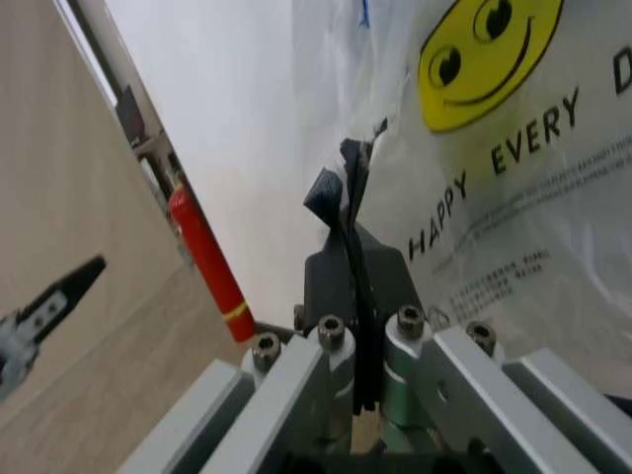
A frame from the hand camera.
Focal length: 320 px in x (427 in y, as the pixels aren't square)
[request] Would you say the spot at pixel (39, 404) or the spot at pixel (208, 344) is farther from the camera?
[reply] The farther one is the spot at pixel (39, 404).
[request] Given 5 metres, is the spot at pixel (170, 235) nearer the camera than that? Yes or no?
[reply] Yes.
[request] How far back from the lens is the spot at pixel (105, 189)?
[reply] 1.90 metres.
[request] What distance is the spot at pixel (179, 264) from the camera at?
[reply] Close to 2.16 metres.
[request] Depth reading at the spot at pixel (201, 51)?
[reply] Around 0.64 metres.
[request] Calculate the distance from the spot at pixel (105, 189) to the spot at pixel (170, 235).
[reply] Straight line: 0.42 metres.
[request] Checking: how far is the spot at pixel (201, 51) from the spot at pixel (208, 344)?
[reply] I get 0.82 metres.
